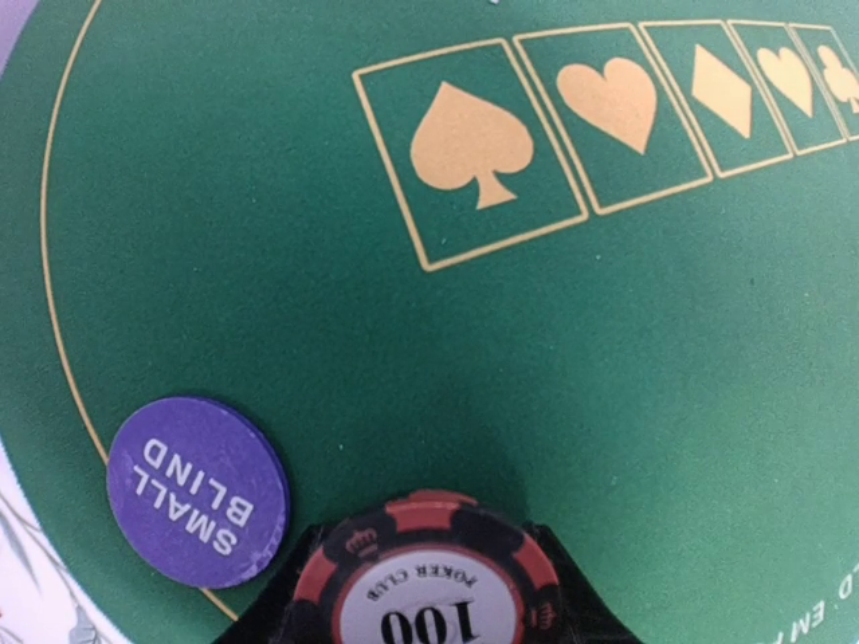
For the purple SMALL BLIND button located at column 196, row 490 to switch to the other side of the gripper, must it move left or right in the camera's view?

right

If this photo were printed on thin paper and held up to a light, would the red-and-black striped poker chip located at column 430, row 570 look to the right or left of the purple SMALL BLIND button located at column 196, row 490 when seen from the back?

left

